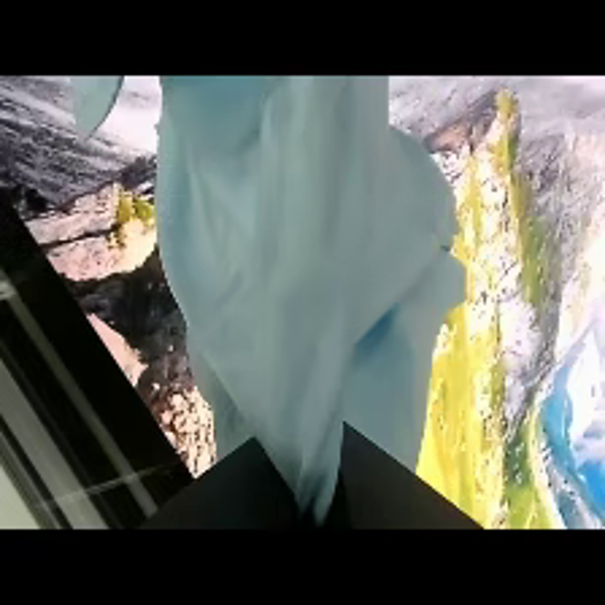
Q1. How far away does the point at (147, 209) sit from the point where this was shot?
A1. Approx. 58.3 centimetres.

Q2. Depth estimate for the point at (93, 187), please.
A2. Approx. 58.3 centimetres.

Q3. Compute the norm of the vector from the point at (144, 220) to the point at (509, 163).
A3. Approx. 33.5 centimetres.

